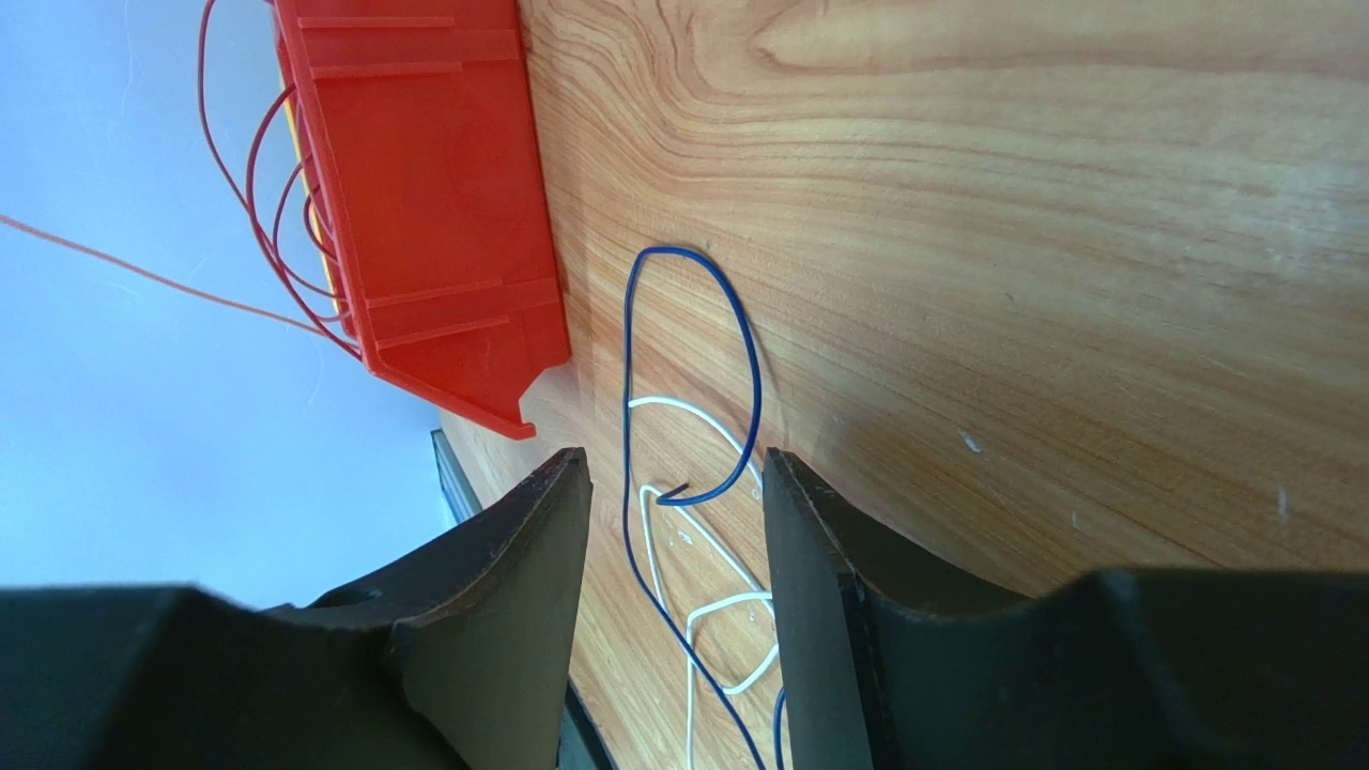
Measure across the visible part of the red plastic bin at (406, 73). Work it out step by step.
Physical span ≈ 8.1 cm
Opposite edges: (323, 231), (544, 196)
Apparent span = √((544 − 323)² + (231 − 196)²) = 224 px
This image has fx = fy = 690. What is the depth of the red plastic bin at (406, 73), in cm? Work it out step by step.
Distance = focal length × physical span / apparent span = 690 × 8.1 / 224 = 25.0 cm
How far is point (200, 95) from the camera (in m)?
0.577
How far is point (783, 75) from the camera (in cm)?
13.4
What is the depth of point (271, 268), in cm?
65.2
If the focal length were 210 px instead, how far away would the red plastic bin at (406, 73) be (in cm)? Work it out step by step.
Distance = focal length × physical span / apparent span = 210 × 8.1 / 224 = 7.6 cm
